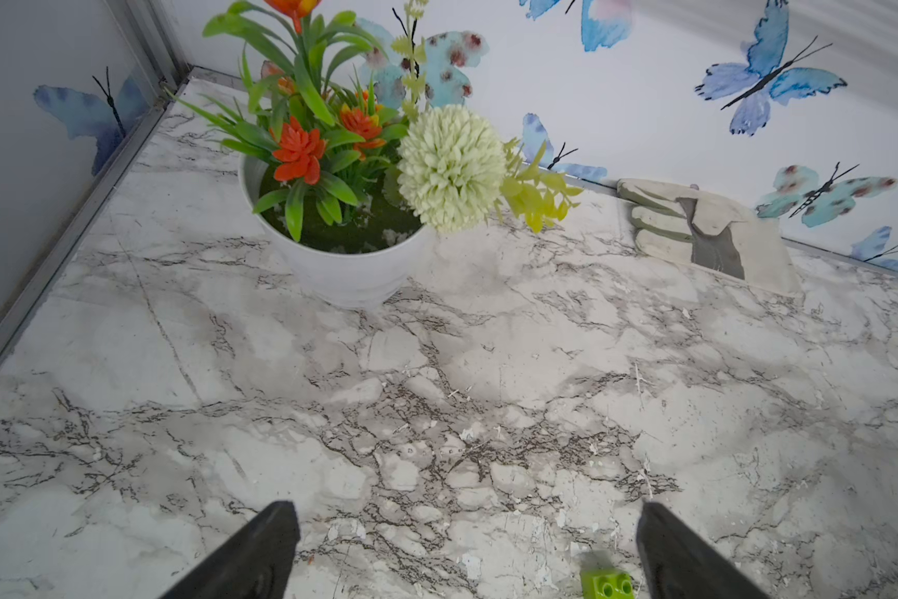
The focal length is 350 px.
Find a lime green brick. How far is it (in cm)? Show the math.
Location: (609, 597)
Edge pixels: (583, 596), (635, 596)
Size in the image = 635 - 583 = 52 px
Physical size ≈ 3.8 cm
Distance = focal length × physical size / size in the image = 350 × 3.8 / 52 = 25.6 cm
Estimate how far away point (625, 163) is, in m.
0.467
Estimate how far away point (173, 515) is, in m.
0.238
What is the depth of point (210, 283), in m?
0.304
